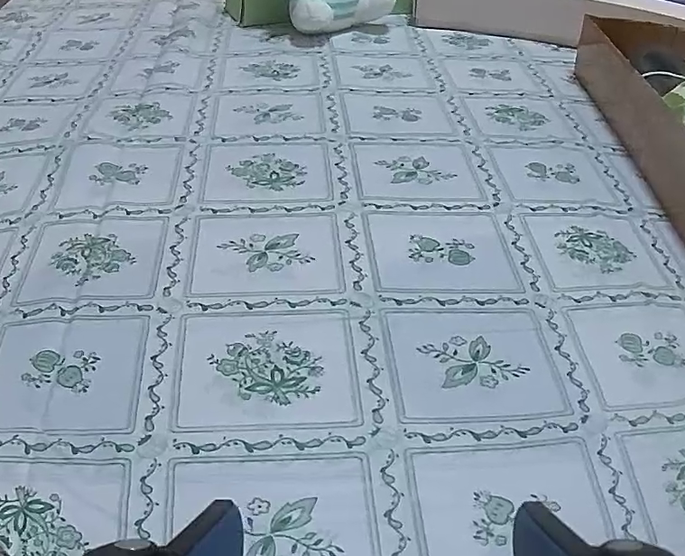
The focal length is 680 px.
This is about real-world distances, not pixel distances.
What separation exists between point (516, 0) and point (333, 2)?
0.191 metres

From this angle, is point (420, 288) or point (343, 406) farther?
point (420, 288)

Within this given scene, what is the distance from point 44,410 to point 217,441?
8.5 centimetres

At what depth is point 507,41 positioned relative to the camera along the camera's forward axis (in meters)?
0.657

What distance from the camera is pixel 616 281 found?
0.372m

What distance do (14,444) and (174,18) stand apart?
1.746 feet

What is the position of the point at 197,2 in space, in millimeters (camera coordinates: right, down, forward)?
(-165, -314, 707)

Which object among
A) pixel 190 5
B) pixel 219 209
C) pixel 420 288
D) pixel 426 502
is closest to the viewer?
pixel 426 502

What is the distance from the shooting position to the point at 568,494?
26.5 centimetres

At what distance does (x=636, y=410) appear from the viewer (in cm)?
30.0

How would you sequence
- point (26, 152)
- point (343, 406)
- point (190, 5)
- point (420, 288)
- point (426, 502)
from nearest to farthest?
point (426, 502), point (343, 406), point (420, 288), point (26, 152), point (190, 5)

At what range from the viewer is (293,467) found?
27.1cm

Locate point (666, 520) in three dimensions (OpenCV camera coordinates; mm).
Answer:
(141, 103, 254)

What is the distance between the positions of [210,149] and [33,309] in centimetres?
18.0

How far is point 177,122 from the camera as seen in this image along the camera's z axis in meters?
0.487

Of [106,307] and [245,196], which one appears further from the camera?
[245,196]

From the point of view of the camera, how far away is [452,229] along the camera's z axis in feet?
1.313

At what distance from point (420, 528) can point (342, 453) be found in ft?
0.154

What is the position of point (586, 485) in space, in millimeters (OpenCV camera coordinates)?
(106, 89, 269)

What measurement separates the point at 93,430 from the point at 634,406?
10.01 inches

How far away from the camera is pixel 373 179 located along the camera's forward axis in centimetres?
43.9

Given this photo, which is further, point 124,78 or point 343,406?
point 124,78

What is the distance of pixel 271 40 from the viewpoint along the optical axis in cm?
62.7
